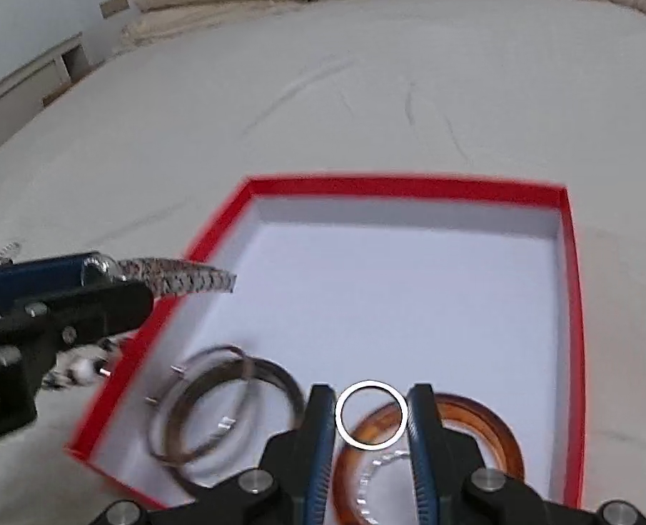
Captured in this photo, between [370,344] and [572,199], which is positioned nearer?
[370,344]

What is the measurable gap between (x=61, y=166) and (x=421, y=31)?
23.90 inches

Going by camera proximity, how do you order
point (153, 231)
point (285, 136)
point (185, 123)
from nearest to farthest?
point (153, 231) < point (285, 136) < point (185, 123)

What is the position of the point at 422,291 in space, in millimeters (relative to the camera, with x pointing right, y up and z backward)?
(53, -15, -227)

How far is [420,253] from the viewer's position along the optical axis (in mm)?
249

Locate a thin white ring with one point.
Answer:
(370, 413)

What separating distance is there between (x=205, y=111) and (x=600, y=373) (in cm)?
52.8

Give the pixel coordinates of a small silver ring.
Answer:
(385, 487)

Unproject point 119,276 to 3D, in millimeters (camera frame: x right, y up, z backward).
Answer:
(-78, -4, -155)

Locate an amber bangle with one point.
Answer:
[492, 431]

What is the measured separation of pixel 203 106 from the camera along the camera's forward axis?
0.560m

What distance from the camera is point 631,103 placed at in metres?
0.366

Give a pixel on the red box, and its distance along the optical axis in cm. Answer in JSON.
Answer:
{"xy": [575, 316], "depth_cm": 15.5}

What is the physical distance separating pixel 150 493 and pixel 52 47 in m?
2.168

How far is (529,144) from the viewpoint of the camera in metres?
0.328

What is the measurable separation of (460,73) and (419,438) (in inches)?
19.19

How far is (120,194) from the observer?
416 mm

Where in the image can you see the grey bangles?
[213,415]

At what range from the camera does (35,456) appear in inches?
7.98

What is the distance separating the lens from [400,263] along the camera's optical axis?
246 millimetres

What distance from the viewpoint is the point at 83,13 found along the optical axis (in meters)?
1.667

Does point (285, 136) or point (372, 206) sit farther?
point (285, 136)
